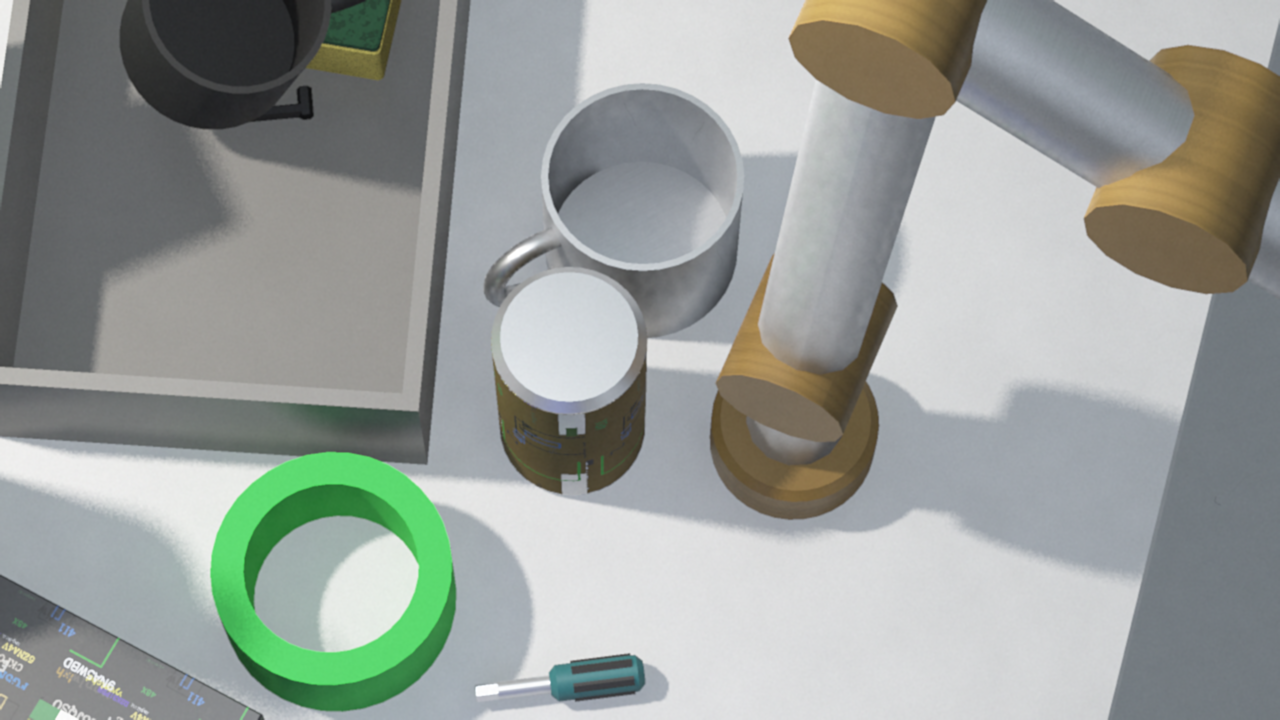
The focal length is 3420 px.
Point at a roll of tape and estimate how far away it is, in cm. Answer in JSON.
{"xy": [307, 502], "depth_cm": 151.1}
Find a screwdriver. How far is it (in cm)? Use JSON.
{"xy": [575, 680], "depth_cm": 149.6}
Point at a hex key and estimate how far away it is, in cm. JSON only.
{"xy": [292, 109], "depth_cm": 159.6}
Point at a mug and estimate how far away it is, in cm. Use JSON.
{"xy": [640, 203], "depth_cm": 158.7}
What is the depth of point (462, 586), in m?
1.53
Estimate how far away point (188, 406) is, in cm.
149.2
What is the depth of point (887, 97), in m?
1.10
